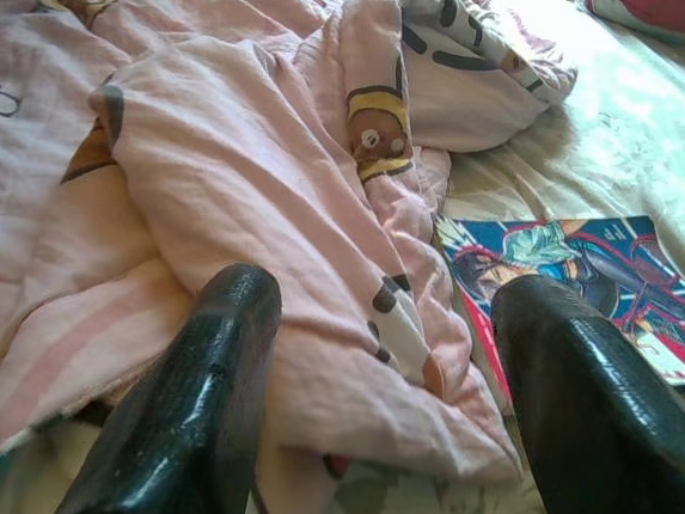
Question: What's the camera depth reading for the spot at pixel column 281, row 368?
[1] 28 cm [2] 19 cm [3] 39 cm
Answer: [2] 19 cm

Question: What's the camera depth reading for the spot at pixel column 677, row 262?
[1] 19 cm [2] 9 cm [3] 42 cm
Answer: [3] 42 cm

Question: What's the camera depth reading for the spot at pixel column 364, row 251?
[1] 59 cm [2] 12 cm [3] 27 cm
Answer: [3] 27 cm

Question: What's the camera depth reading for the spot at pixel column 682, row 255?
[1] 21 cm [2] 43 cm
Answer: [2] 43 cm

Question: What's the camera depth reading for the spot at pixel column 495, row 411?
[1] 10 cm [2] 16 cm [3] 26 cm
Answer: [3] 26 cm

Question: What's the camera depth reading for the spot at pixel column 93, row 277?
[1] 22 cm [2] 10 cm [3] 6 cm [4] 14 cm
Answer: [1] 22 cm

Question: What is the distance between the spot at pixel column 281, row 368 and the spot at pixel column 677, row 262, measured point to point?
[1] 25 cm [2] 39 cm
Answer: [2] 39 cm

